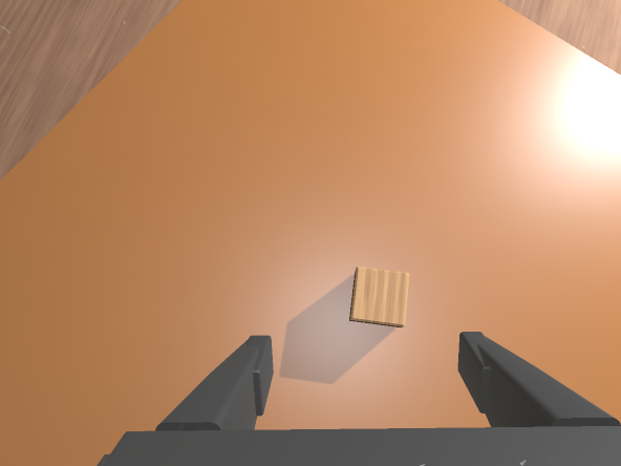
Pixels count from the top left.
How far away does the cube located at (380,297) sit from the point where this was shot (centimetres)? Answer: 19.7 centimetres
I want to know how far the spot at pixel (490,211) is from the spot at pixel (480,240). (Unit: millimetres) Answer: 18 millimetres
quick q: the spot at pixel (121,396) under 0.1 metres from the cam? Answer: no
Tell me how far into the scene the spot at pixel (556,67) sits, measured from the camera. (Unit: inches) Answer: 9.7 inches
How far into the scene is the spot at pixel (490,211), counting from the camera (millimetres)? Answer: 229 millimetres
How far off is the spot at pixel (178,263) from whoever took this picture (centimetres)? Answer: 23.3 centimetres
